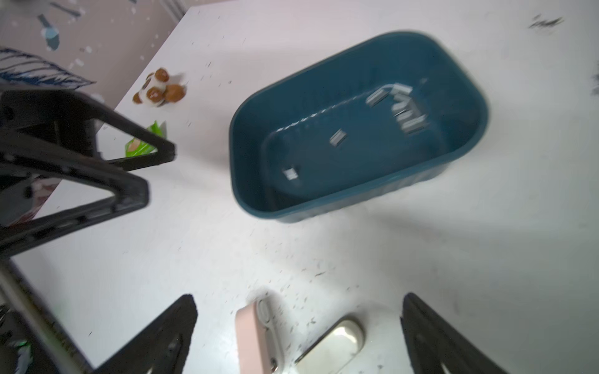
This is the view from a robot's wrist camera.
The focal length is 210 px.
In this picture, how far from the camera is the dark teal bin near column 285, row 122? Give it in centimetres. Round it. -> roughly 31 cm
Please say if the dark teal bin is on the left or right of the tool. -> left
From the end effector's own viewpoint, up or down to point at the dark teal bin? -> up
